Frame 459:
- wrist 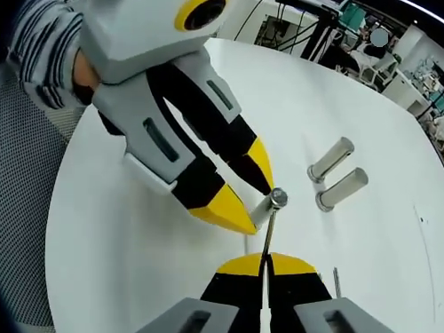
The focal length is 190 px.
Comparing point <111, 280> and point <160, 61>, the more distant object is point <111, 280>.
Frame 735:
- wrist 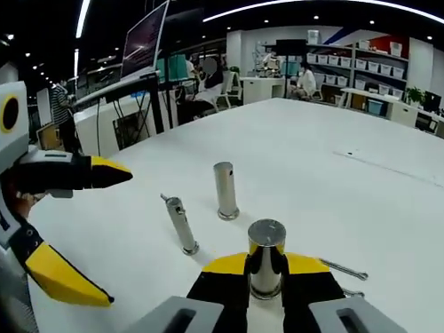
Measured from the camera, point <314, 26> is 380.0 centimetres away.
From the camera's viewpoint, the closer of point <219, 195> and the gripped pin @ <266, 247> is the gripped pin @ <266, 247>.
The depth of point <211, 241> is 18.5 centimetres.
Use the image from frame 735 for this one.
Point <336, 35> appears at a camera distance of 355.0 centimetres.
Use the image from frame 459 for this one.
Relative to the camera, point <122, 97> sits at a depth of 8.1 centimetres.
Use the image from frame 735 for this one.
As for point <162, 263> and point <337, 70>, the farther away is point <337, 70>.
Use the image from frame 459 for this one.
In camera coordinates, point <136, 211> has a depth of 15.5 centimetres.
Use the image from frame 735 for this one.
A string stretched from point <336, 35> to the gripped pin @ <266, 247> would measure 587.4 centimetres.
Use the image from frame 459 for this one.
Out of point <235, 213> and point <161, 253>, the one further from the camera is point <161, 253>.
